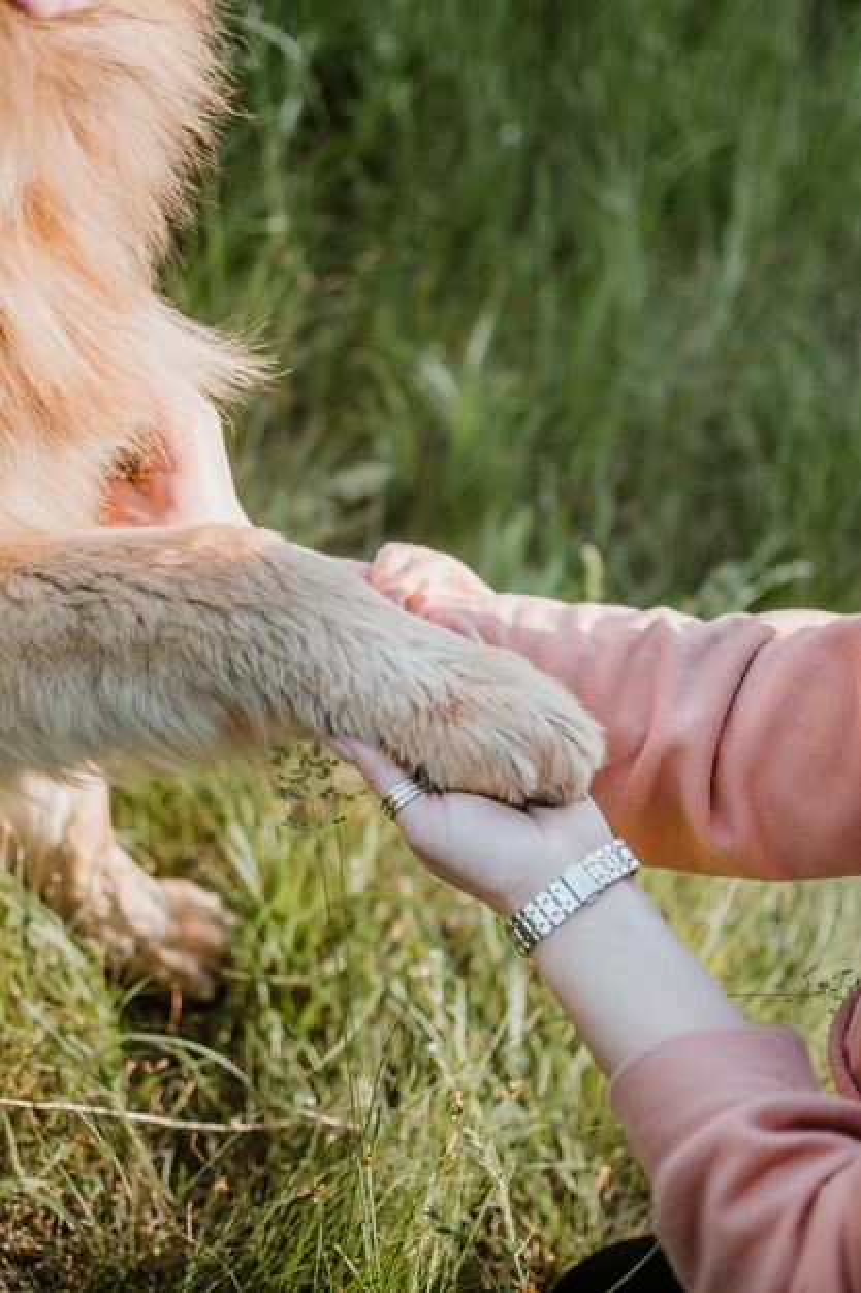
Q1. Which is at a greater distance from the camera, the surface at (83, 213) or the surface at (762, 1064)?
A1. The surface at (83, 213).

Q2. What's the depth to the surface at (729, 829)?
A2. 101.1 cm.

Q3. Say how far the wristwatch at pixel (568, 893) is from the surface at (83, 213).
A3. 40.3 cm.

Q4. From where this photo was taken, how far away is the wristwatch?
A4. 89.0 cm.

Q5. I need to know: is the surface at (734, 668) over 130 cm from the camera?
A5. No.

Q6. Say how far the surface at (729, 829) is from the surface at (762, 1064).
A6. 17.2 cm.

